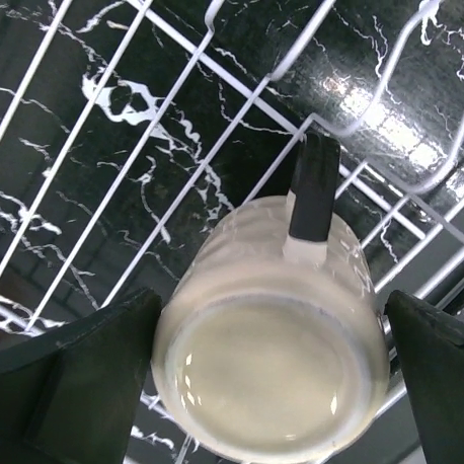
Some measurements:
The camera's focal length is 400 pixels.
Are the jaws located left of the black loop handle in this frame? Yes or no?
yes
From the black loop handle at (314, 181), in which camera directions and by how much does the glossy cream ceramic mug at (272, 365) lie? Left/right, up/down, forward/back please. [cm]
left: 1.4 centimeters, then down: 6.0 centimeters, then back: 0.8 centimeters
